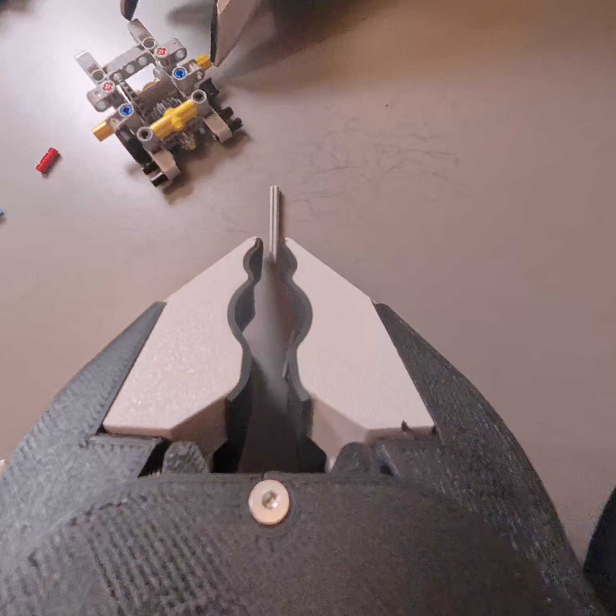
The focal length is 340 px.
Between the spot at (x=476, y=64) and the spot at (x=470, y=390), the one lying at greater depth is the spot at (x=476, y=64).
As the crow flies, the spot at (x=513, y=263) to the thin grey axle near (x=275, y=223) is 4.0 in.
The estimated depth of the thin grey axle near (x=275, y=223) from the camera is 6.0 in.
Out of the spot at (x=466, y=64) and the spot at (x=203, y=283), the one further from the camera is the spot at (x=466, y=64).
